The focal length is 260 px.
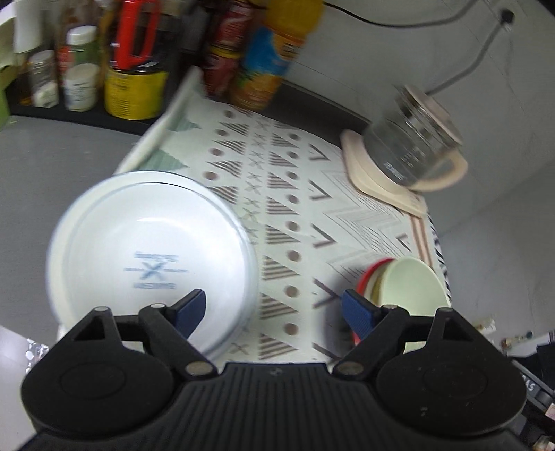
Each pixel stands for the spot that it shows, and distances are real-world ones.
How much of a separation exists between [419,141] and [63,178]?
0.51 m

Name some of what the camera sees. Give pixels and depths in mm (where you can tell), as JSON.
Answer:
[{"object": "patterned cloth", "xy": [295, 194], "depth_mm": 368}, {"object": "grey bench", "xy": [52, 167]}]

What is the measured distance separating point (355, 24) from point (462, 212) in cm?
85.3

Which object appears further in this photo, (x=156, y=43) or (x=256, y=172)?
(x=256, y=172)

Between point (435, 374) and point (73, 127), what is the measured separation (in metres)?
0.43

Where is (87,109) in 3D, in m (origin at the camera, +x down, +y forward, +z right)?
(-0.179, 0.273, -0.274)

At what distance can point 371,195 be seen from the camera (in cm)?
45.1

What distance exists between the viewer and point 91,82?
0.24 m

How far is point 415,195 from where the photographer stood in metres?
0.49

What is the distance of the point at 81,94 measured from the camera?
24.4 centimetres

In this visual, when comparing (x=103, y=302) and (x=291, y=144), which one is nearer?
(x=103, y=302)

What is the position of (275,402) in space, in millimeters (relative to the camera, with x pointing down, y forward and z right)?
(38, 48, 0)

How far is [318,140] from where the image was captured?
1.464ft

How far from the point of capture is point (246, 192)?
13.08 inches

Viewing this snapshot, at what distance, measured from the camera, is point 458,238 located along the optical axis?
91.4 centimetres

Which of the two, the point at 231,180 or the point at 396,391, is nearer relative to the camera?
the point at 396,391

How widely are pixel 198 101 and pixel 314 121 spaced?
22.6 centimetres

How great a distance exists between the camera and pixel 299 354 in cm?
26.4
